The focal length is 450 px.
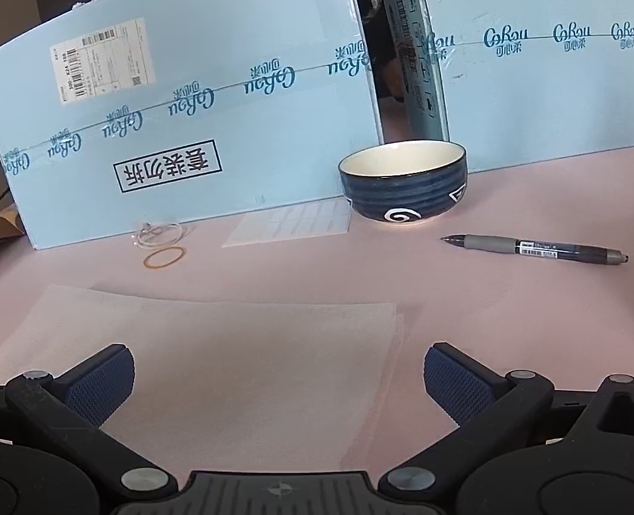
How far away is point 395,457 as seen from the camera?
0.177m

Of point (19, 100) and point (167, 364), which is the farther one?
point (19, 100)

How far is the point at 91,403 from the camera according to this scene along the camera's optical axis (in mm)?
102

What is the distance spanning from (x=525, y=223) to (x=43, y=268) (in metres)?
0.513

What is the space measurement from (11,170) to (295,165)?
376 millimetres

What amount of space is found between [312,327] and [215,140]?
0.274 meters

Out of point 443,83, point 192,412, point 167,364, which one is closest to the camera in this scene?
point 192,412

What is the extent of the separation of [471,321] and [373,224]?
17.0cm

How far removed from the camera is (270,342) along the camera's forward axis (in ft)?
0.893

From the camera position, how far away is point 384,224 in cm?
39.6

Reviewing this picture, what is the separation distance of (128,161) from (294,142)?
194mm

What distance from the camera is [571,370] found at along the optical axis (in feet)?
0.638

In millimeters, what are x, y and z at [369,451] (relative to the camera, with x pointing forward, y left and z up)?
(184, -24, -84)

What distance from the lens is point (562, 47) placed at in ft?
1.343

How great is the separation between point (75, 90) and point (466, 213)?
44.1cm

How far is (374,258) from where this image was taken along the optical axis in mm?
344

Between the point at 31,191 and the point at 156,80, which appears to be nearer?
the point at 156,80

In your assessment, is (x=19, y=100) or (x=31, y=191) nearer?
(x=19, y=100)

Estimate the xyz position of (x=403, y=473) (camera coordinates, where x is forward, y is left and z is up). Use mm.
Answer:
(61, -13, -32)

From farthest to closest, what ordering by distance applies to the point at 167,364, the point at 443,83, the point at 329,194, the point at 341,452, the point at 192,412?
1. the point at 329,194
2. the point at 443,83
3. the point at 167,364
4. the point at 192,412
5. the point at 341,452

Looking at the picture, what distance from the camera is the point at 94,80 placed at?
43.9cm

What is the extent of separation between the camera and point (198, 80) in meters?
0.437

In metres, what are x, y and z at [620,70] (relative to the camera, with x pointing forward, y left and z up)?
(0.418, -0.369, 0.215)
